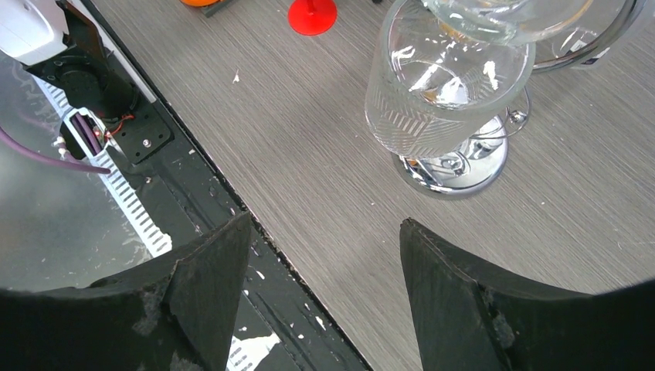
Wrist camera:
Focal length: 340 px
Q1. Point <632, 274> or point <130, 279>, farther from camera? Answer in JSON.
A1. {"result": "point <632, 274>"}

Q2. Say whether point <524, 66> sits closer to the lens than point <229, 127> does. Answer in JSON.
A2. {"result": true}

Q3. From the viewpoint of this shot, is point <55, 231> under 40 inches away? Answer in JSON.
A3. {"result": true}

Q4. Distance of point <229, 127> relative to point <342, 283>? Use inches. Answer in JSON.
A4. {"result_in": 10.4}

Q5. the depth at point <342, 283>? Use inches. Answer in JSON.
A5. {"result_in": 16.2}

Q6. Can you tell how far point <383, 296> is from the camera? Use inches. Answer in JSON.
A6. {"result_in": 15.9}

